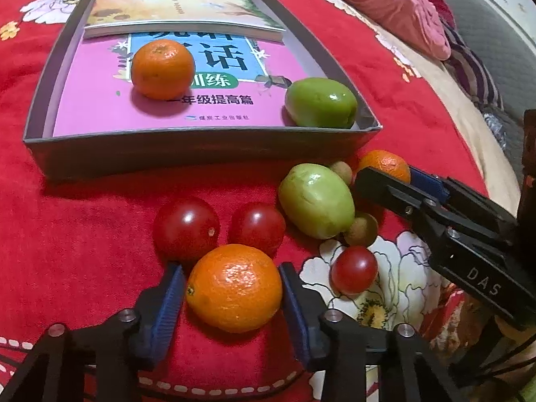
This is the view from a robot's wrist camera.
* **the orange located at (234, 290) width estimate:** 4.1 centimeters.
